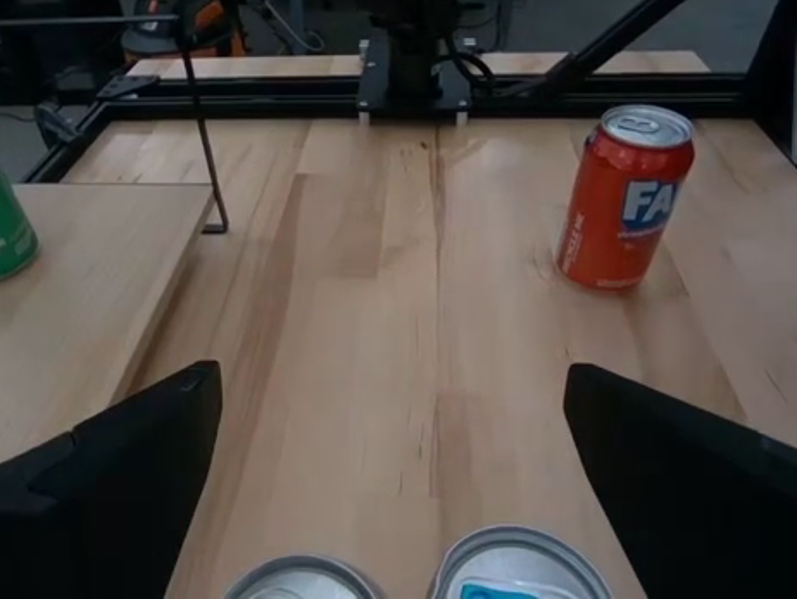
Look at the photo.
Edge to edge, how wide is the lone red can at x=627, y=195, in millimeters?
64 mm
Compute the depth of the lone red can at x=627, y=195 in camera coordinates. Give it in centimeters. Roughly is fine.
35 cm
